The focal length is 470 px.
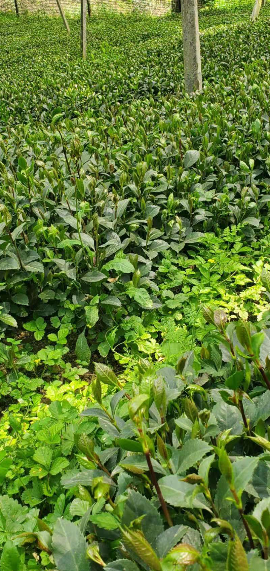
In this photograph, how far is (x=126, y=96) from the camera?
258 inches

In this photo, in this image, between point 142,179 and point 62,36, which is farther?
point 62,36

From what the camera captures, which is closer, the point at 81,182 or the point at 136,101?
the point at 81,182

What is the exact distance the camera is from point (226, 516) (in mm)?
891

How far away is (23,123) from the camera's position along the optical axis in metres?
5.87

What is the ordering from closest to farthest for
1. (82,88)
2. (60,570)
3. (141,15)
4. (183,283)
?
(60,570) < (183,283) < (82,88) < (141,15)

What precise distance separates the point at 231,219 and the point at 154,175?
25.3 inches

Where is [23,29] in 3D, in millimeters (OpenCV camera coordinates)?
(-4354, -9971, 18091)

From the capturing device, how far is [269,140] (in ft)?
12.2

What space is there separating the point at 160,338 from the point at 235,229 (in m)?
0.99

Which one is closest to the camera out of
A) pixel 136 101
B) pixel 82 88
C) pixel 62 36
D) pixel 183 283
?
pixel 183 283

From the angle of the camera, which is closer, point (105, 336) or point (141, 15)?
point (105, 336)

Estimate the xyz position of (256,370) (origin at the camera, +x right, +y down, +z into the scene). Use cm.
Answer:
(33, 23, 129)

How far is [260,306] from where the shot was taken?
269cm

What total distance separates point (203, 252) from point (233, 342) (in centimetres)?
193

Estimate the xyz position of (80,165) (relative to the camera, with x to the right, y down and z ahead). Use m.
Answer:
(-0.42, -0.92, 3.60)

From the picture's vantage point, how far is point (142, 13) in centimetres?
2180

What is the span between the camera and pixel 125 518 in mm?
909

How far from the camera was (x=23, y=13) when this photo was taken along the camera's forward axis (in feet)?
80.1

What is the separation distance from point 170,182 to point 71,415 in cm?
202

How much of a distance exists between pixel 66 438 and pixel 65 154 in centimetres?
278

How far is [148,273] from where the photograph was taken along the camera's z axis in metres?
2.94

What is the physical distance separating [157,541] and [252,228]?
281 cm
